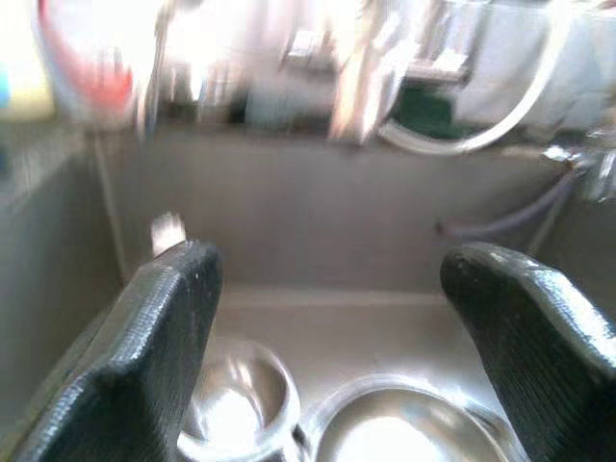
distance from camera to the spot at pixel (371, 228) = 0.440 m
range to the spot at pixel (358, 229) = 0.439 m
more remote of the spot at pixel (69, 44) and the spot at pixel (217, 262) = The spot at pixel (69, 44)
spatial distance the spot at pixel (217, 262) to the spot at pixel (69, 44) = 0.313 m
